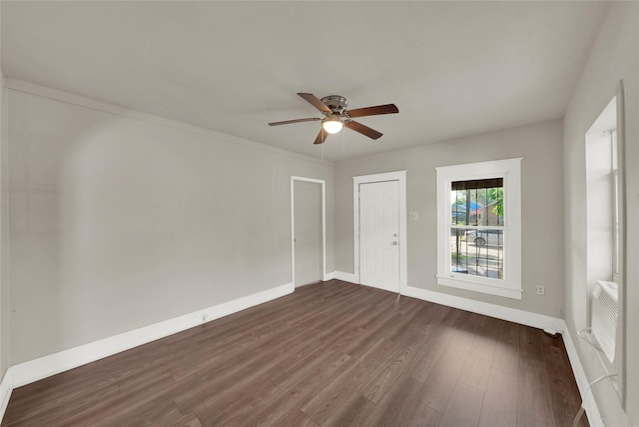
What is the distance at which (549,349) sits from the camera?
96.8 inches

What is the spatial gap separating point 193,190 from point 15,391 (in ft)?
7.24

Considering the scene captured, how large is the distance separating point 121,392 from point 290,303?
215 centimetres

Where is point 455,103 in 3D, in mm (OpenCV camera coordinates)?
(1373, -1107, 2416)

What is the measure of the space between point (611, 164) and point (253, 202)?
145 inches

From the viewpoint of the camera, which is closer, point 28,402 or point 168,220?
point 28,402

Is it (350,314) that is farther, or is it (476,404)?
(350,314)

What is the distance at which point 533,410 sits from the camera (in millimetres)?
1720

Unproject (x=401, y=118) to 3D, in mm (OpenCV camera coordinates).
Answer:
(962, -1108, 2801)

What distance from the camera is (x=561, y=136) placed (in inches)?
110

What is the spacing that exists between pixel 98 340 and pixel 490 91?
4397 mm

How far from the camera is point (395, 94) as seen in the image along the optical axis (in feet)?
7.30

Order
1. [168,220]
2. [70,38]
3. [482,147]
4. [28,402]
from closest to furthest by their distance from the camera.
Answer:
[70,38] → [28,402] → [168,220] → [482,147]

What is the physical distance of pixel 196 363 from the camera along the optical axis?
229 centimetres

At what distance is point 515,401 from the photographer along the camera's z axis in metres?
1.81

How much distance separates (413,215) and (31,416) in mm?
4498

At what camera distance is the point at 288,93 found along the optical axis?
2.18 meters

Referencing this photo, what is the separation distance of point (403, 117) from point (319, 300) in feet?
9.58

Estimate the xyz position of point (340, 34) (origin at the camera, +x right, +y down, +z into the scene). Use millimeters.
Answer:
(133, -1108, 1486)

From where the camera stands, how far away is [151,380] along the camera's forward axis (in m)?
2.06

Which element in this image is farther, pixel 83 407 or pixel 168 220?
pixel 168 220

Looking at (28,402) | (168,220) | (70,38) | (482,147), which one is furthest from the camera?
(482,147)

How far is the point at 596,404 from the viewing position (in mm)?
1524
